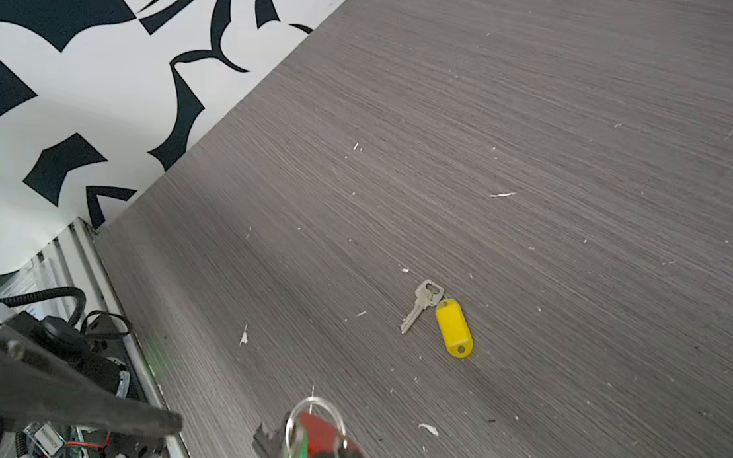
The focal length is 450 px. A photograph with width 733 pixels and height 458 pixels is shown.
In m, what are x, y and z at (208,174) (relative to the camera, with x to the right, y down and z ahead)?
(-0.227, -0.072, 0.611)

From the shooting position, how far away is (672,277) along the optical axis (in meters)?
0.360

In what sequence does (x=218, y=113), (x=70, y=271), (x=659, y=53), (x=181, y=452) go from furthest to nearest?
(x=218, y=113) > (x=70, y=271) > (x=659, y=53) > (x=181, y=452)

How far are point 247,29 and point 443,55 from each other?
33.5 centimetres

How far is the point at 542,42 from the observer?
536 mm

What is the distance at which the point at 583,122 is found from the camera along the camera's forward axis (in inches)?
18.03

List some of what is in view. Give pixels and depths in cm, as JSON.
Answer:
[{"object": "table", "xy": [622, 127], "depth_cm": 44.2}]

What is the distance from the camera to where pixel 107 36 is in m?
0.582

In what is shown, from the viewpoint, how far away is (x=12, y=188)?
0.588 metres

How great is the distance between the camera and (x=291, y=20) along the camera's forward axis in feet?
2.468

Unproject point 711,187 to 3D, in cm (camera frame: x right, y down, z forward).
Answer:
(28.1, -3.2, 38.6)

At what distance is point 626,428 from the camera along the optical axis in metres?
0.319

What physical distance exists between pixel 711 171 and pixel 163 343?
1.803 ft

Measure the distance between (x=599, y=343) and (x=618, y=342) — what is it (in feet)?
0.042

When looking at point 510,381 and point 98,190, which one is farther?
point 98,190

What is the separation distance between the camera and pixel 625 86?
0.466m

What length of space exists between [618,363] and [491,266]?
11.7 centimetres

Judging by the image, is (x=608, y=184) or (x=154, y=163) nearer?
(x=608, y=184)
